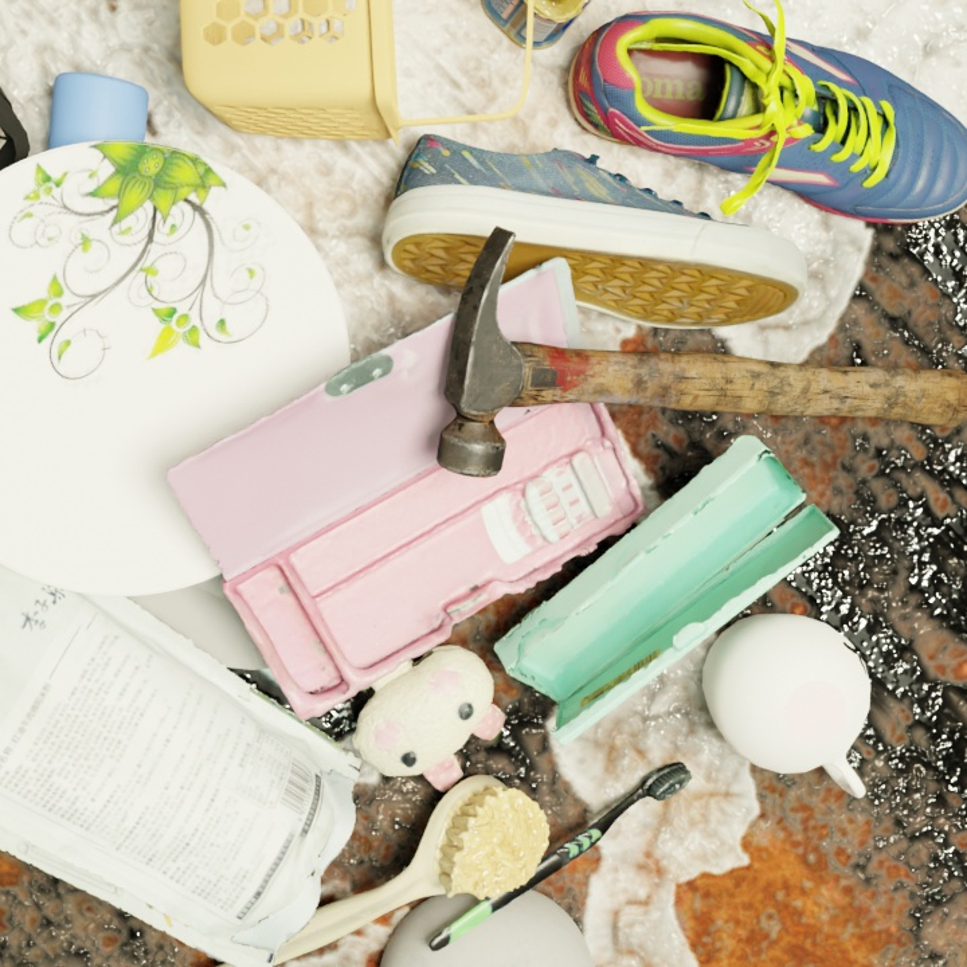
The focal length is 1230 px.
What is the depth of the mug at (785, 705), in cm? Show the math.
Opposite edges: (785, 614), (785, 774)
Real size across the line of sight ≈ 9.2 cm
Size in pixels = 774 − 614 = 160 px
Depth = focal length × real size / size in pixels = 1230 × 9.2 / 160 = 70.7 cm
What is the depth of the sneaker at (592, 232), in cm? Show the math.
Opposite edges: (391, 199), (806, 277)
Real size across the line of sight ≈ 22.7 cm
Size in pixels = √((806 − 391)² + (277 − 199)²) = 422 px
Depth = focal length × real size / size in pixels = 1230 × 22.7 / 422 = 66.2 cm
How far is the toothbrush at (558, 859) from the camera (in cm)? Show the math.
Opposite edges: (429, 940), (686, 768)
Real size across the line of sight ≈ 17.9 cm
Size in pixels = √((686 − 429)² + (940 − 768)²) = 309 px
Depth = focal length × real size / size in pixels = 1230 × 17.9 / 309 = 71.3 cm
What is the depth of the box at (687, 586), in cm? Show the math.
Opposite edges: (540, 693), (794, 482)
Real size across the line of sight ≈ 17.9 cm
Size in pixels = √((794 − 540)² + (693 − 482)²) = 330 px
Depth = focal length × real size / size in pixels = 1230 × 17.9 / 330 = 66.7 cm
